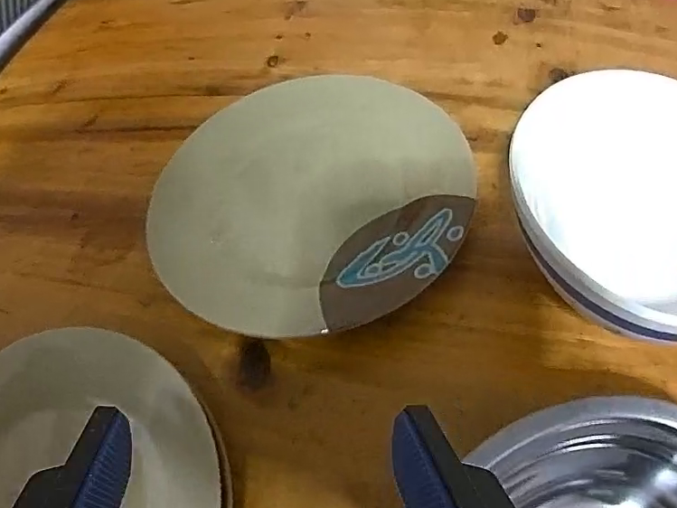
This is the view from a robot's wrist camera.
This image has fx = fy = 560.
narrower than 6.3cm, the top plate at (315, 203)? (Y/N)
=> N
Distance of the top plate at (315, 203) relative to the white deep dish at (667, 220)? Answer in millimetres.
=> They're about 153mm apart.
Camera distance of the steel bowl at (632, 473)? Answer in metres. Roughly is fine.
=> The camera is 0.14m from the steel bowl at (632, 473).
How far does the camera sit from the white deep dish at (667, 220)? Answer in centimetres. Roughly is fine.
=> Roughly 17cm from the viewpoint.
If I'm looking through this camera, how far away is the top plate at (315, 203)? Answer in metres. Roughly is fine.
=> 0.25m from the camera.
